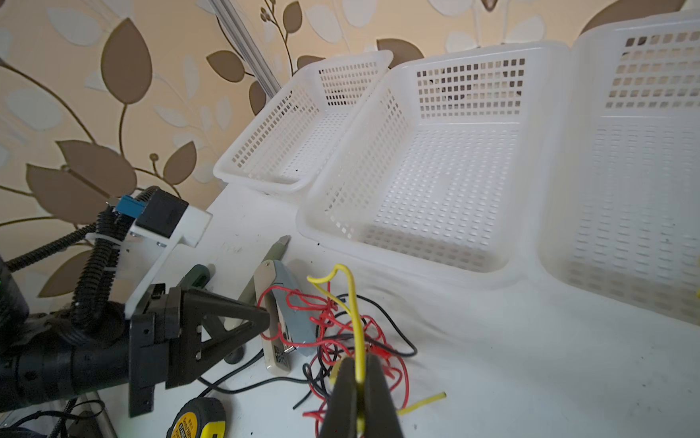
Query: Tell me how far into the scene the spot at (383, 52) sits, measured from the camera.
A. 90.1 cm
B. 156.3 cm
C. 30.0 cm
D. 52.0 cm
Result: D
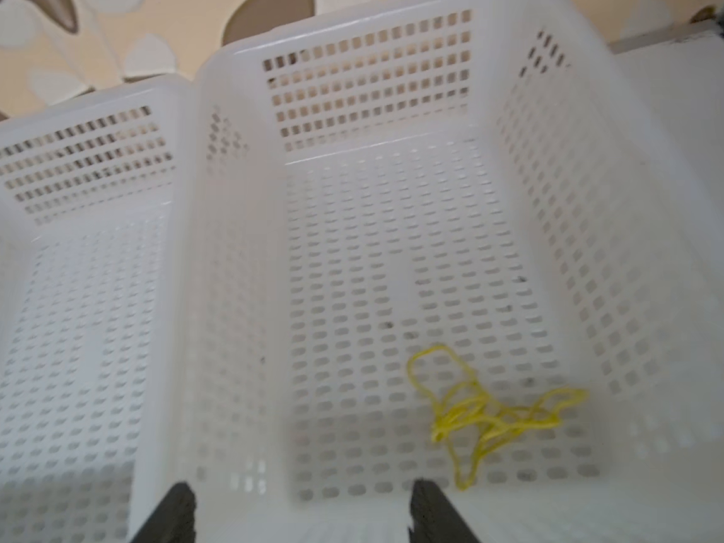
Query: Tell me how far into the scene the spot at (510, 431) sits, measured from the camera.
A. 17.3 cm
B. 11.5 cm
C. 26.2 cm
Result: C
